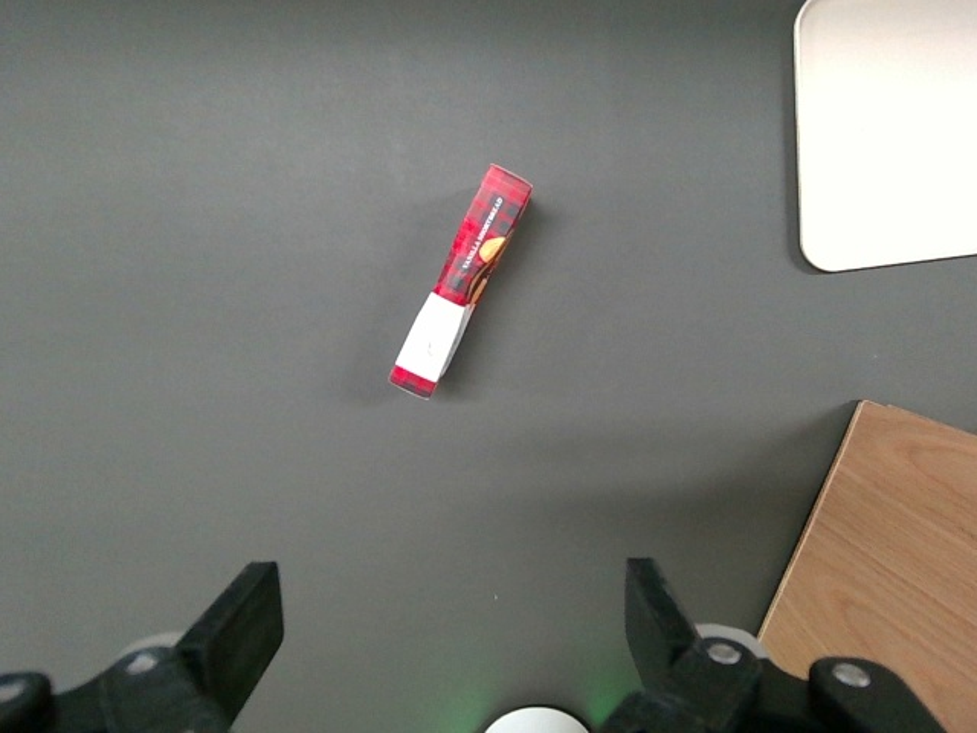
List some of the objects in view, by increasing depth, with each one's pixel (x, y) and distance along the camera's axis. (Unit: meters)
red and white box: [487, 226], 0.504 m
white tray: [887, 89], 0.572 m

